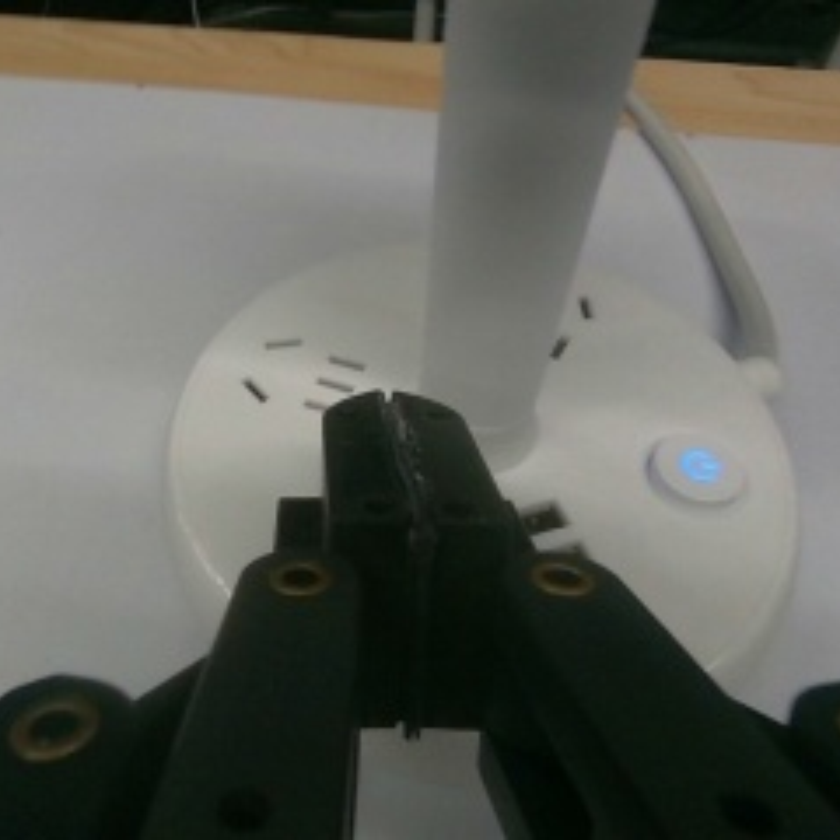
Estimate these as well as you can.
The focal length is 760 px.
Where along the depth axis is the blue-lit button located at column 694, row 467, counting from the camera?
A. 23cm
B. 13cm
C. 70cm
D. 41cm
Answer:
B
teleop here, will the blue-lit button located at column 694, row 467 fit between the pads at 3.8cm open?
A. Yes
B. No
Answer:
A
